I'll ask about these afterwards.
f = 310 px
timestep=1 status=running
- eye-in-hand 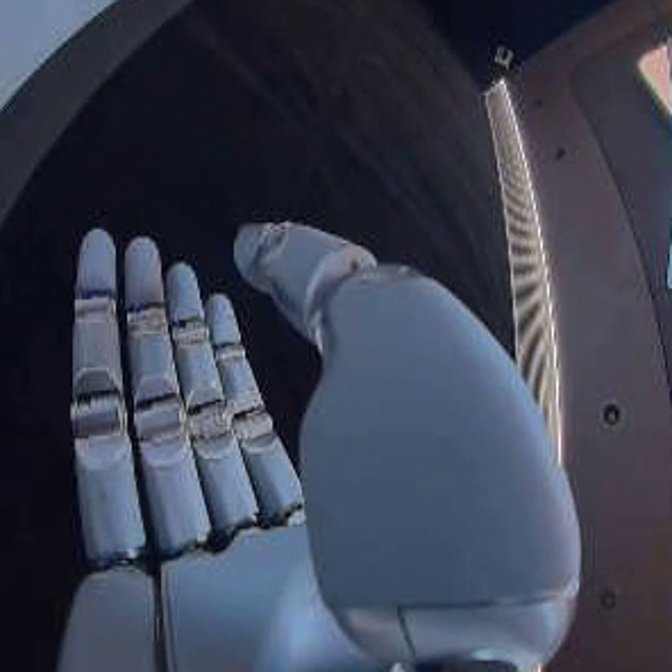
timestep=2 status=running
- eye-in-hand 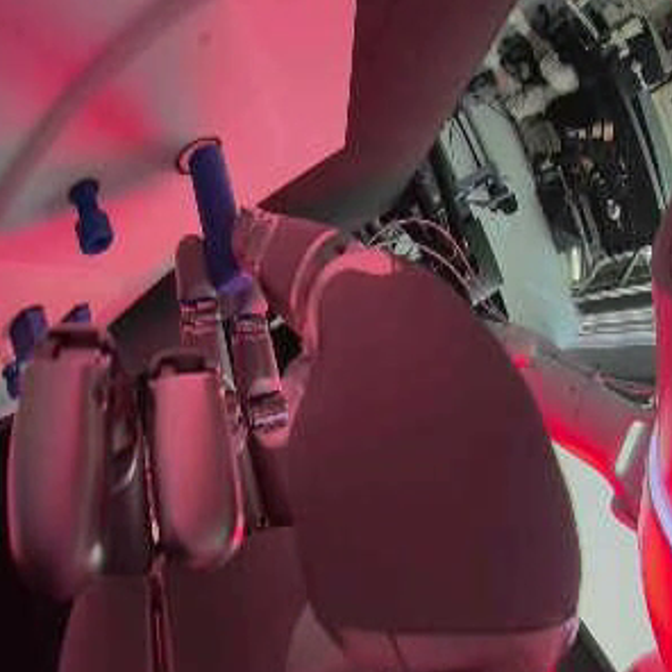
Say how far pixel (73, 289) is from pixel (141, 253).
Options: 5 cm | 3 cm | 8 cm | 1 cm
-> 5 cm
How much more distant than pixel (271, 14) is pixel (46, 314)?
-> 4 cm
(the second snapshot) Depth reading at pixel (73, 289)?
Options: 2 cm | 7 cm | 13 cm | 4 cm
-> 13 cm
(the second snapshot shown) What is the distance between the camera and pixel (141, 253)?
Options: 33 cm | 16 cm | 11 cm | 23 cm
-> 16 cm
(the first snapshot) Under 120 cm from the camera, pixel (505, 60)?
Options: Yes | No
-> No
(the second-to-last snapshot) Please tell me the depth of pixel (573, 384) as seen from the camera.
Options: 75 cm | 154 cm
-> 154 cm
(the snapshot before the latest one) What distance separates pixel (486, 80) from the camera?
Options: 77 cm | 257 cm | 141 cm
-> 257 cm
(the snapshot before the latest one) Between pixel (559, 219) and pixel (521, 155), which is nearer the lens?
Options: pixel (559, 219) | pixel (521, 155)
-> pixel (559, 219)
